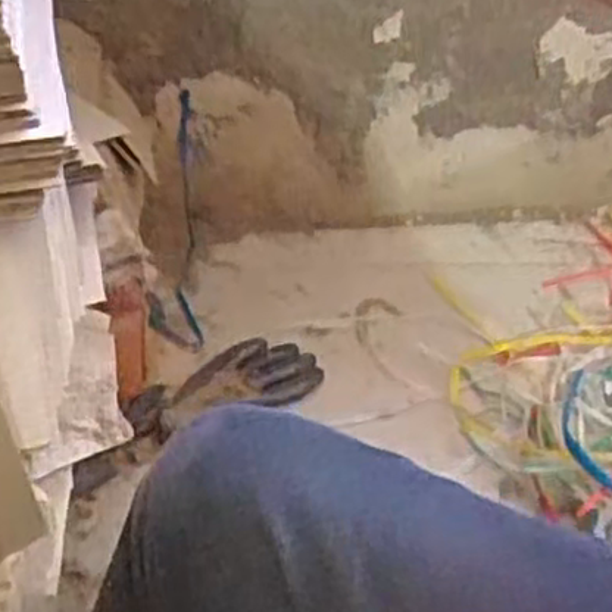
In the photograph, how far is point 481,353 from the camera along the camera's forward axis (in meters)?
1.14

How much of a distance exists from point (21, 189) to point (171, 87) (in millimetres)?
552

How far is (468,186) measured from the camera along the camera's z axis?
1304 millimetres

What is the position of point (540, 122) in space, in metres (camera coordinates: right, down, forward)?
(0.285, -0.222, 1.265)

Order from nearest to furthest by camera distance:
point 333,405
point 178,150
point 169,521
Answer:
point 169,521
point 333,405
point 178,150

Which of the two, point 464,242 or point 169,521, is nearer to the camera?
point 169,521

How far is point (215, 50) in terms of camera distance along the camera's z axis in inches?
43.78

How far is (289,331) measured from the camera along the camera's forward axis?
46.37 inches

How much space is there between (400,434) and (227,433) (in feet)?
1.84

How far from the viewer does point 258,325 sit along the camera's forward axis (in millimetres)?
1187

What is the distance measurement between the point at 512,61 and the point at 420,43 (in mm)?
121

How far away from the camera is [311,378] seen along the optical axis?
1116 mm

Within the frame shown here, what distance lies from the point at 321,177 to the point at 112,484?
475mm

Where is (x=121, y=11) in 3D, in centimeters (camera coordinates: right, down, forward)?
(-19.4, -30.7, 104.9)

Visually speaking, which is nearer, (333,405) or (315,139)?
(333,405)

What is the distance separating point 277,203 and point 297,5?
10.44 inches

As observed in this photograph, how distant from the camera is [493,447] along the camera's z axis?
3.372ft

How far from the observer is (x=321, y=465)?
510mm

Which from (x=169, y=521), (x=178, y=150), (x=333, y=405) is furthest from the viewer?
(x=178, y=150)

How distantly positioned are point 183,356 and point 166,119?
27.8cm

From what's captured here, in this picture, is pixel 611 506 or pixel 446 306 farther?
pixel 446 306

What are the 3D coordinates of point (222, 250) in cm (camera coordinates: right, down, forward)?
(-10.7, -7.0, 127.1)

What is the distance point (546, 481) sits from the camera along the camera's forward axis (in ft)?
3.26
